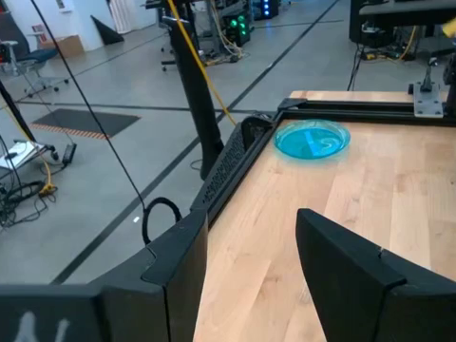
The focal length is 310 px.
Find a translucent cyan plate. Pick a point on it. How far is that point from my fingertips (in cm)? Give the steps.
Where the fingertips would meet: at (253, 227), depth ≈ 11.0 cm
Translucent cyan plate: at (310, 139), depth ≈ 65.8 cm
Ahead = object depth - fingertip depth = 65.8 - 11.0 = 54.8 cm
Right of the fingertips ≈ 17.3 cm
Down from the fingertips ≈ -9.3 cm
Distance = √(ahead² + right² + down²) = √(54.8² + 17.3² + (-9.3)²) = 58.2 cm
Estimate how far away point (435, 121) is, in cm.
62.4
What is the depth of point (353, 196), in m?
0.50
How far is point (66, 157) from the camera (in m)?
2.73
